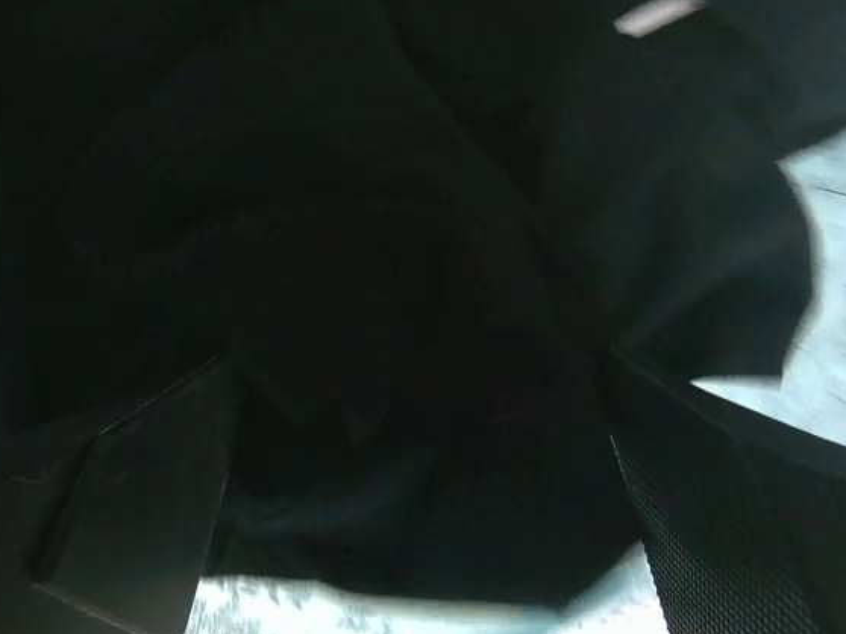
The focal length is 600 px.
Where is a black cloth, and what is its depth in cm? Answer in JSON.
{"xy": [369, 163], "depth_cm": 12.8}
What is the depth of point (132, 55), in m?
0.121
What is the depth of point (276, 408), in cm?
14.2
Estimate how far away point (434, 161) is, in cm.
12.9
